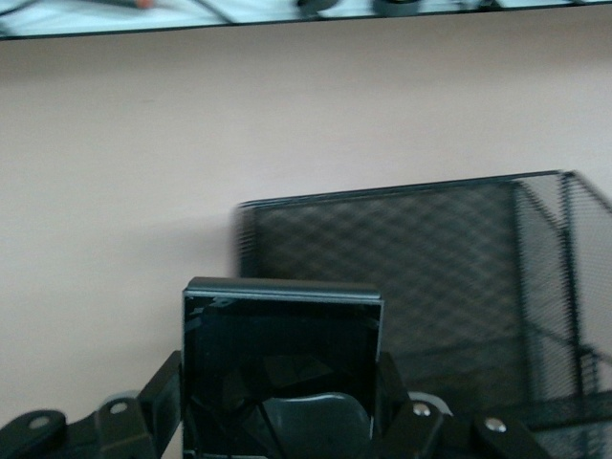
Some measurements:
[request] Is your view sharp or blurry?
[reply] Somewhat blurry, especially in the background
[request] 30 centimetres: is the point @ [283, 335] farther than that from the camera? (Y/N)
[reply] N.
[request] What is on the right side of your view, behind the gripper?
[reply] It is a black mesh container, like a desk organizer.
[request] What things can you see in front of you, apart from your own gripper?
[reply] Black mesh organizer, glossy black squarish object, pale surface
